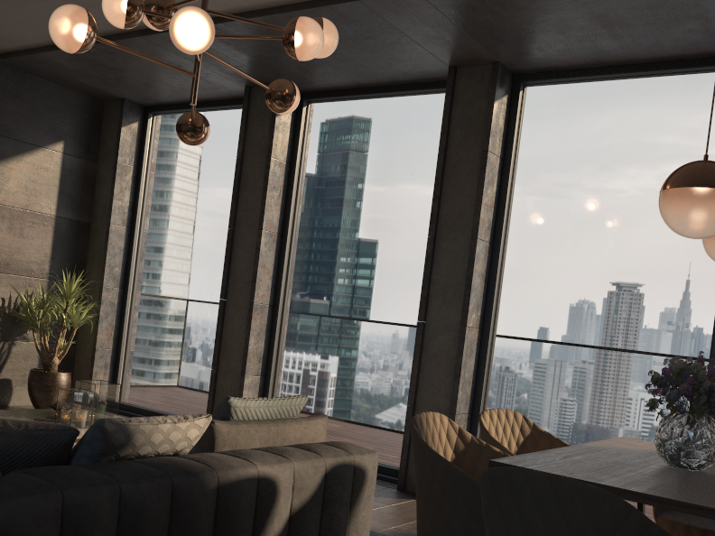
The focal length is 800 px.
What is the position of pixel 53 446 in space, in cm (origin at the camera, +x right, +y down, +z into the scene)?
(-96, 56, 244)

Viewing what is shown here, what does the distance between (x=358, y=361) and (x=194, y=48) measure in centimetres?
337

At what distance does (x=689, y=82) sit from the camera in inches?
203

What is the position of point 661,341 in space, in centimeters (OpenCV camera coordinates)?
(189, 46, 503)

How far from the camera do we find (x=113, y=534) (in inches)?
88.7

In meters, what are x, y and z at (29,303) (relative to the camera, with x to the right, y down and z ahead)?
(-2.92, 0.31, 6.96)

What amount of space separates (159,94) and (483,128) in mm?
3285

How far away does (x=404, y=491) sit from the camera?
18.2 feet

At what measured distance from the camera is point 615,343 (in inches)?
204

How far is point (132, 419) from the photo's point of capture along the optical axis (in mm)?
2619

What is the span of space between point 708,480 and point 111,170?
6456mm

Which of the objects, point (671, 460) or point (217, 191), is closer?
point (671, 460)

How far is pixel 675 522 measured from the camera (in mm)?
3376

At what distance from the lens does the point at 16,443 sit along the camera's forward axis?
242cm

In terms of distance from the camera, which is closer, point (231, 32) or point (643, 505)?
point (643, 505)

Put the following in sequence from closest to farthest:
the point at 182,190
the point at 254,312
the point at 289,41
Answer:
the point at 289,41 < the point at 254,312 < the point at 182,190

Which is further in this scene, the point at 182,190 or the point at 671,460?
the point at 182,190

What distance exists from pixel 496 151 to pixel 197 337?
3220 mm

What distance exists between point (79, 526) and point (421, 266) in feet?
13.6

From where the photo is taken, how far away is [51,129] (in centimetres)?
740

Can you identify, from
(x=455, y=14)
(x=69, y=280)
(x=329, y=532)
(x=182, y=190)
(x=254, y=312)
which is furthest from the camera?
(x=182, y=190)

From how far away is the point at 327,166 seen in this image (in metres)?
6.62

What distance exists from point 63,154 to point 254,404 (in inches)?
201
